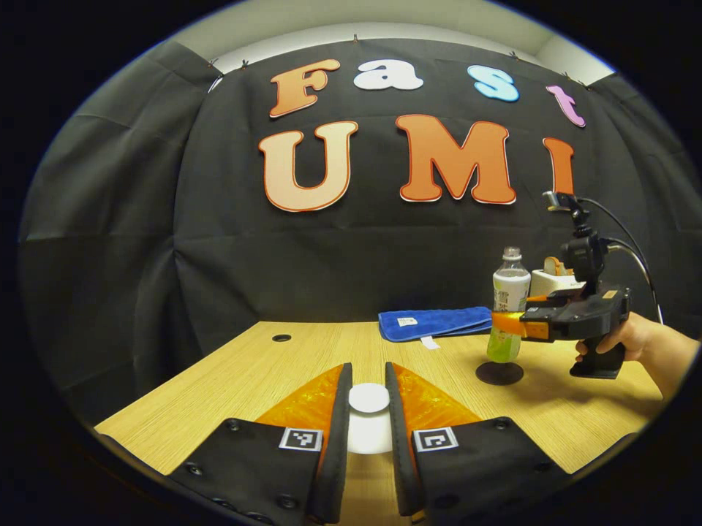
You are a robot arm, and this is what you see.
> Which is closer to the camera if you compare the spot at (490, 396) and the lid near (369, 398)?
the lid near (369, 398)
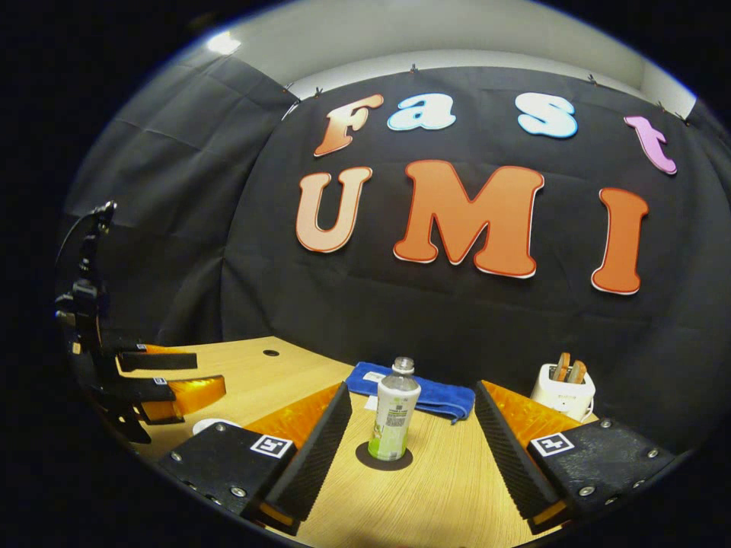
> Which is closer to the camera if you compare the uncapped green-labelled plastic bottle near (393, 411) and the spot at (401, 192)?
the uncapped green-labelled plastic bottle near (393, 411)
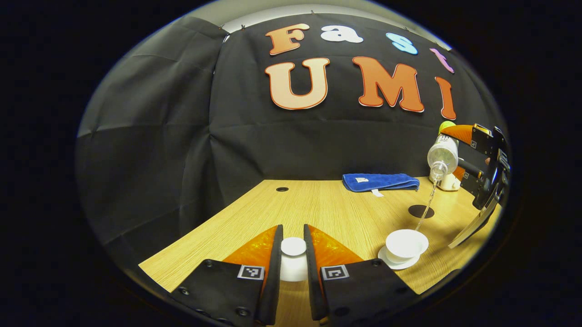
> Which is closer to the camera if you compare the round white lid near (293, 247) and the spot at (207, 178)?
the round white lid near (293, 247)
